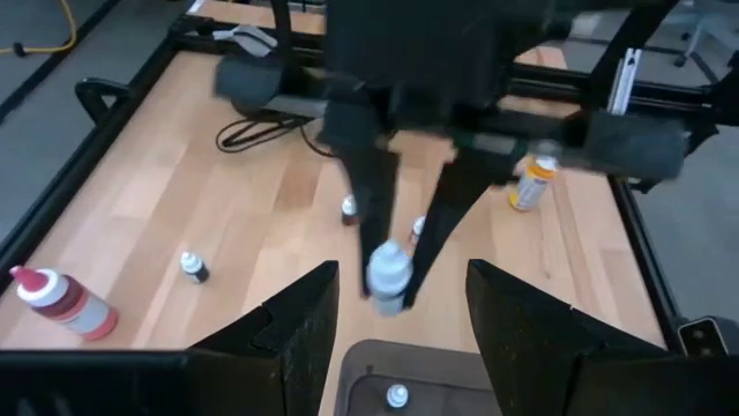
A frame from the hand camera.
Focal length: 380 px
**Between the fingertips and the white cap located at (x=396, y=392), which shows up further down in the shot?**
the white cap located at (x=396, y=392)

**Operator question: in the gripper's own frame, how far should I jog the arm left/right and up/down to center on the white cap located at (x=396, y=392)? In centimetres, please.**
1.0 cm to the right and 20.3 cm down

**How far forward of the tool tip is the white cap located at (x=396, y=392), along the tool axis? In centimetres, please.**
approx. 15.5 cm

